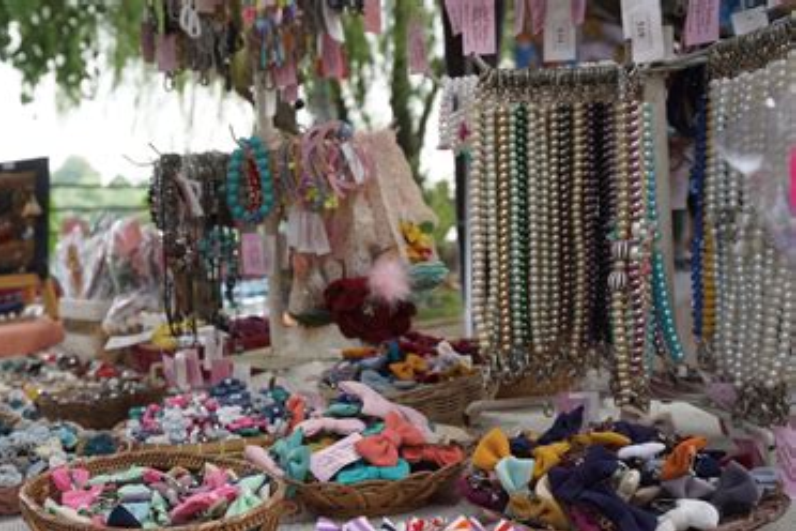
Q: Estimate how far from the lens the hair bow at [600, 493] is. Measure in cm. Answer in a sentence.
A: The distance from the camera to the hair bow at [600, 493] is 131.9 centimetres.
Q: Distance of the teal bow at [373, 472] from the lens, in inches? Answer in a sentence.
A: Along the camera's viewing axis, the teal bow at [373, 472] is 58.3 inches out.
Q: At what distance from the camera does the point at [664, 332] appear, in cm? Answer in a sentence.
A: Relative to the camera, the point at [664, 332] sits at a depth of 162.2 centimetres.
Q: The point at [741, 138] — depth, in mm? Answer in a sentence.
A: In camera coordinates, the point at [741, 138] has a depth of 1476 millimetres.
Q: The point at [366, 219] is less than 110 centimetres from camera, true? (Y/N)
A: N.
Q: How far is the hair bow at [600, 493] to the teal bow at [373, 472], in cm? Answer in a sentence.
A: A string stretched from the hair bow at [600, 493] to the teal bow at [373, 472] would measure 25.2 centimetres.
